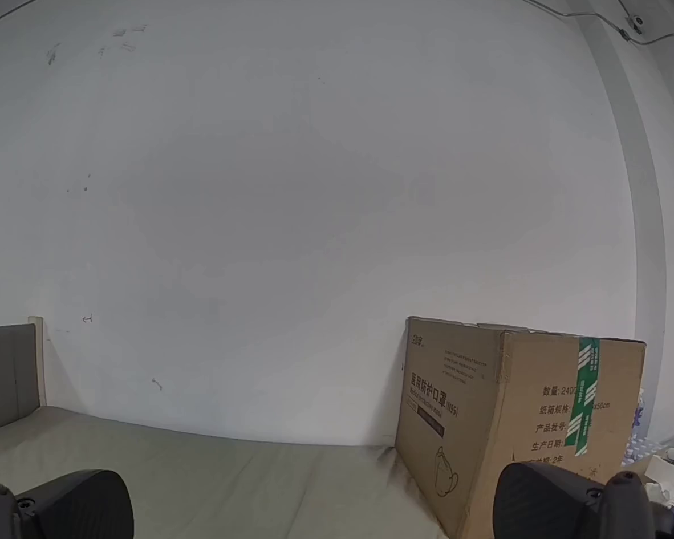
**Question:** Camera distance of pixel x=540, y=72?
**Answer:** 140.3 centimetres

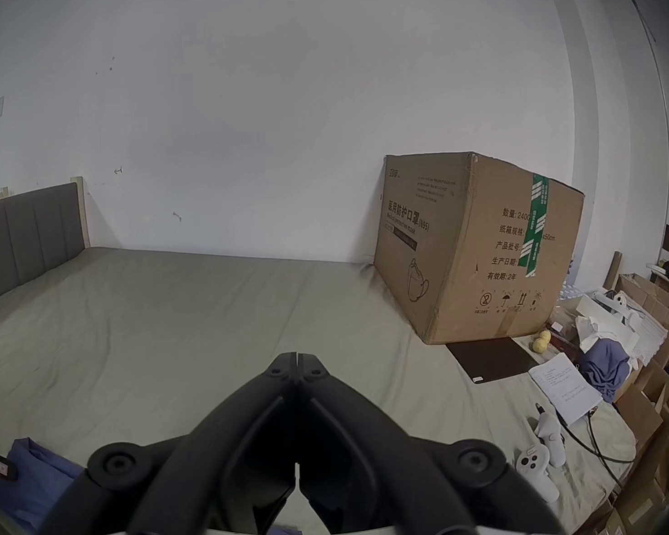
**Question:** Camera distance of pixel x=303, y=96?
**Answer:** 91.1 centimetres

